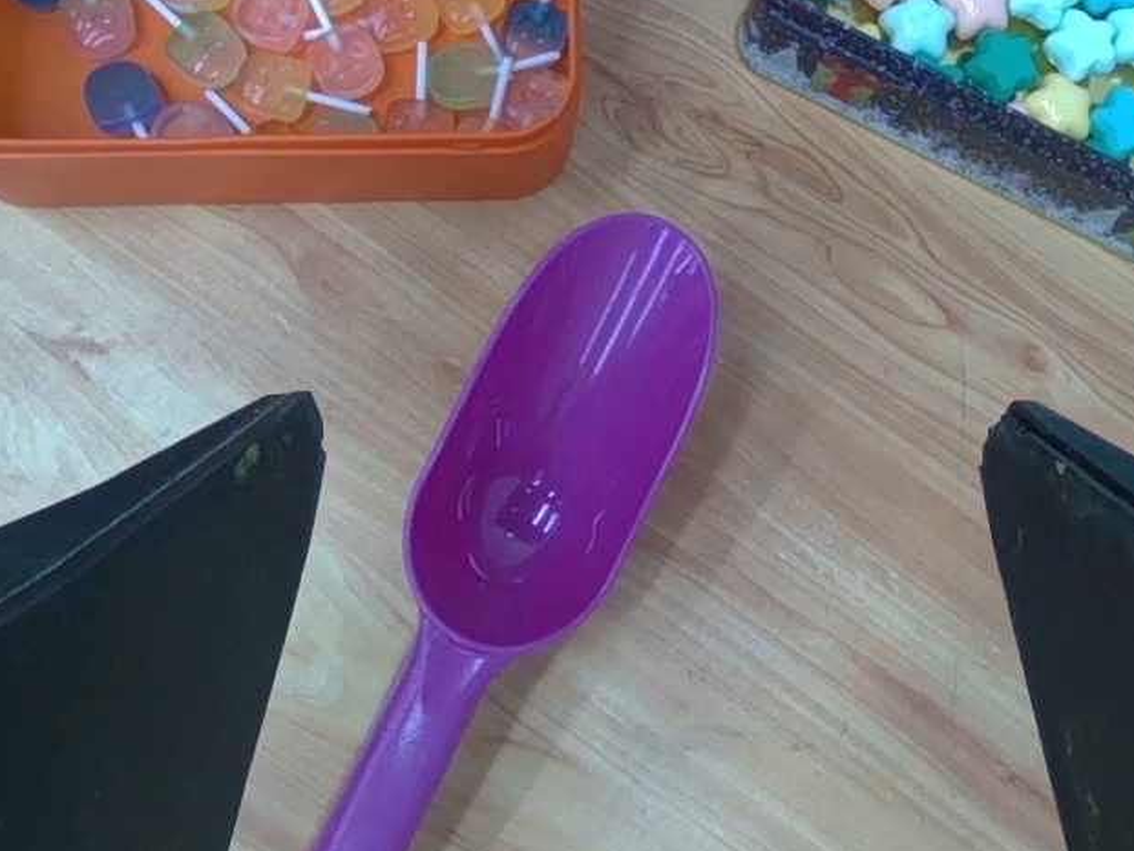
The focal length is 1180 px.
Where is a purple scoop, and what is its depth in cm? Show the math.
Pixel: (554, 428)
Opposite edges: (403, 551), (568, 634)
Span in pixels = √((568 - 403)² + (634 - 551)²) = 185 px
Physical span ≈ 4.9 cm
Distance from the camera = focal length · physical span / span in pixels = 1180 · 4.9 / 185 = 31.3 cm
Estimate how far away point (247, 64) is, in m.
0.362
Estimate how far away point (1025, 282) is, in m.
0.383
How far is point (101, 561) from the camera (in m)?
0.093
